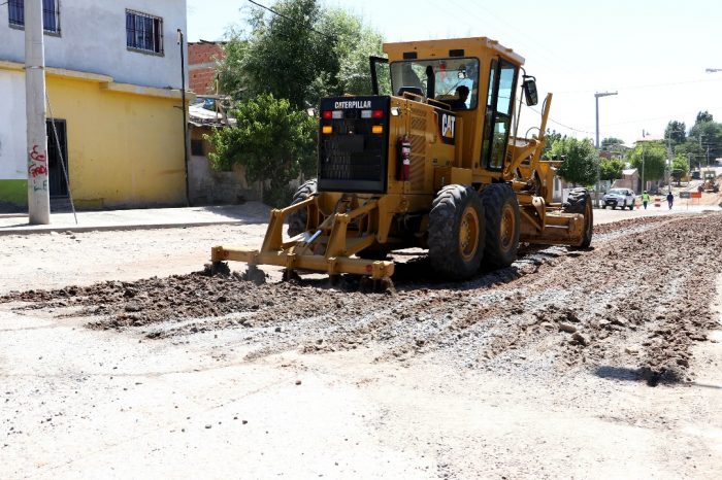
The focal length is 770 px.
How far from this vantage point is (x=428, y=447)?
4.49 metres

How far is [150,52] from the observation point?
24172 millimetres

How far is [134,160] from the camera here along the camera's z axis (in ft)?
76.9

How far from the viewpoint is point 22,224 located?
1644 centimetres

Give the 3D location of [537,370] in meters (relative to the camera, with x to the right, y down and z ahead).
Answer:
(1.39, 1.02, 6.05)

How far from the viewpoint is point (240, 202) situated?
2567 centimetres

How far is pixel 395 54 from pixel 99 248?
6616 millimetres

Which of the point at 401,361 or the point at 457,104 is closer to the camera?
the point at 401,361

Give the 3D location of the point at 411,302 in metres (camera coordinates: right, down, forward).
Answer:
(0.55, 0.69, 8.50)

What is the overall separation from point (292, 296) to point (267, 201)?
16.8m

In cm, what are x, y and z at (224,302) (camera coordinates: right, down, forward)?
(-147, 67, 830)

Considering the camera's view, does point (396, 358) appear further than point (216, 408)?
Yes

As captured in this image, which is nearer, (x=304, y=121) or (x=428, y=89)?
(x=428, y=89)

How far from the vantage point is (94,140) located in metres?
22.2

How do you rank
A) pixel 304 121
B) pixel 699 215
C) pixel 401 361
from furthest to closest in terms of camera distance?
pixel 699 215, pixel 304 121, pixel 401 361

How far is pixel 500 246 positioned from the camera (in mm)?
11430

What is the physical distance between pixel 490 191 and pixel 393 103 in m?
2.27

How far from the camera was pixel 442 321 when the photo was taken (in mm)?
7574

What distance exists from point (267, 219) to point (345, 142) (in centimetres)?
1166

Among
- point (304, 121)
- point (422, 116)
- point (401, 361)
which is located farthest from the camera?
point (304, 121)

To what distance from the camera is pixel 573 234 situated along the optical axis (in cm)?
1417

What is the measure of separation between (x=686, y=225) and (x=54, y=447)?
69.9 feet

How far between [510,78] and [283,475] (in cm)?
966
